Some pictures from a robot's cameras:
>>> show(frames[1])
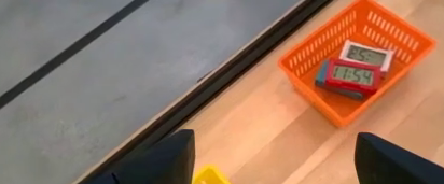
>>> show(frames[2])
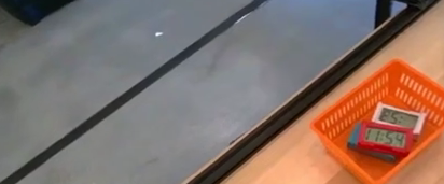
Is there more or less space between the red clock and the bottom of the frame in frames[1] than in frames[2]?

More

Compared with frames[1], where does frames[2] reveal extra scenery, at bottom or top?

Top

